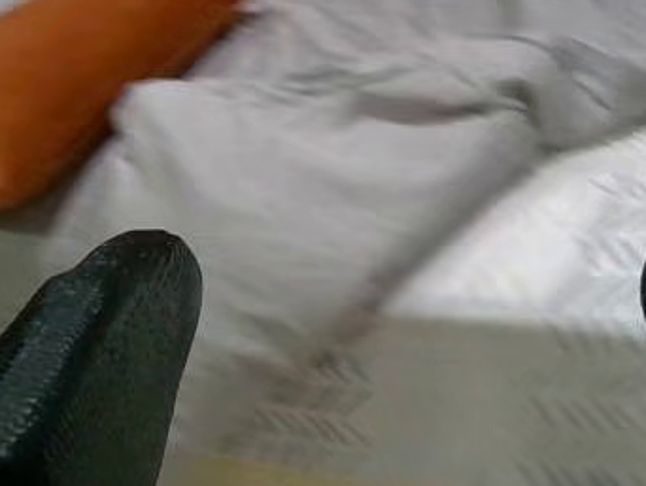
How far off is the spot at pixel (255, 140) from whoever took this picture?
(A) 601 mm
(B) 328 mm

A

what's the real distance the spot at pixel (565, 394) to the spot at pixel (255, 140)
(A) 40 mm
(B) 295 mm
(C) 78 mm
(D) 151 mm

B

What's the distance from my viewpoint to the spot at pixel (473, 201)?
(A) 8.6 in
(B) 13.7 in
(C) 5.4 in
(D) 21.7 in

D

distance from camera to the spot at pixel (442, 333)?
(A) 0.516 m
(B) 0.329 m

A

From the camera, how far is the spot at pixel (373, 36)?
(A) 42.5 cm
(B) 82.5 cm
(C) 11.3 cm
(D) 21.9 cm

B

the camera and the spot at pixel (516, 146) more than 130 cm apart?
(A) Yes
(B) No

B

